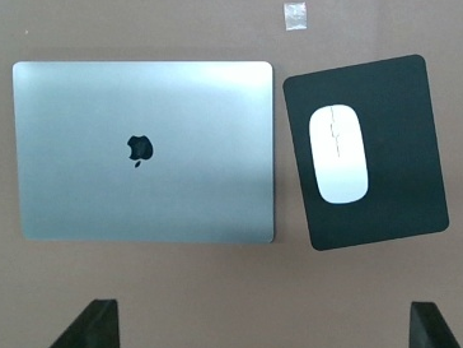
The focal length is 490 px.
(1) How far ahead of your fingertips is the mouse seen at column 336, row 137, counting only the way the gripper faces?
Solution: 40.2 centimetres
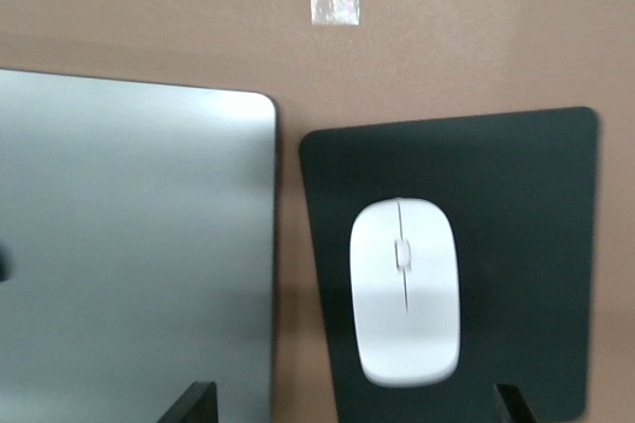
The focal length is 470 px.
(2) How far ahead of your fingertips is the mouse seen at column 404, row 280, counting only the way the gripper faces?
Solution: 10.8 centimetres
